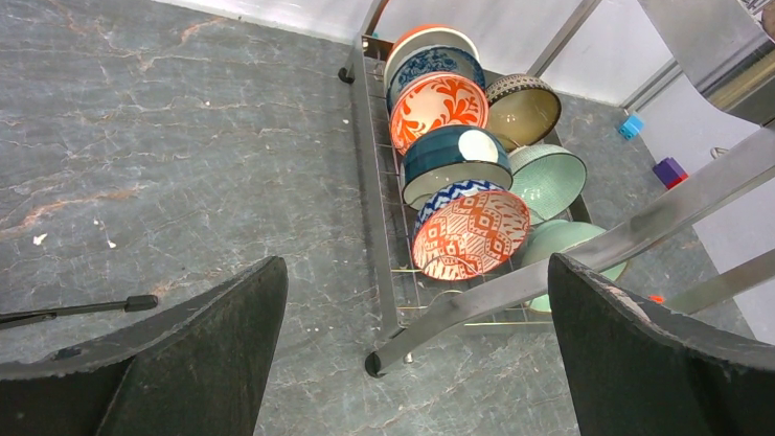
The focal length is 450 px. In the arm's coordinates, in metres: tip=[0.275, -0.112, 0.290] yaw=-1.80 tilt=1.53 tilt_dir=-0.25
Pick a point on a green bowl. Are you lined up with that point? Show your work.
Green bowl: at (560, 234)
Going straight down, the gripper lands at: (266, 430)
Error right in the image ≈ 0.226 m
Error up in the image ≈ 0.171 m
Image right, in the arm's axes = (cos(yaw), sin(yaw)) = (cos(-1.80), sin(-1.80)) = (-0.227, -0.974)
Image up, in the arm's axes = (-sin(yaw), cos(yaw)) = (0.974, -0.227)
Move = error right × image right + error up × image up = 0.226 × (-0.227, -0.974) + 0.171 × (0.974, -0.227) = (0.115, -0.259) m
New position = tip + move = (0.275, -0.112) + (0.115, -0.259) = (0.390, -0.371) m
Distance to move = √(0.115² + (-0.259)²) = 0.283 m
Lined up (within 0.02 m)? 0.283 ≥ 0.02, so no
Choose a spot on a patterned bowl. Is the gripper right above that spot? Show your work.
Patterned bowl: at (442, 100)
Going straight down, the gripper lands at: (266, 430)
Error right in the image ≈ 0.111 m
Error up in the image ≈ 0.326 m
Image right, in the arm's axes = (cos(yaw), sin(yaw)) = (cos(-1.80), sin(-1.80)) = (-0.227, -0.974)
Image up, in the arm's axes = (-sin(yaw), cos(yaw)) = (0.974, -0.227)
Move = error right × image right + error up × image up = 0.111 × (-0.227, -0.974) + 0.326 × (0.974, -0.227) = (0.292, -0.182) m
New position = tip + move = (0.275, -0.112) + (0.292, -0.182) = (0.567, -0.294) m
Distance to move = √(0.292² + (-0.182)²) = 0.344 m
Lined up (within 0.02 m)? 0.344 ≥ 0.02, so no
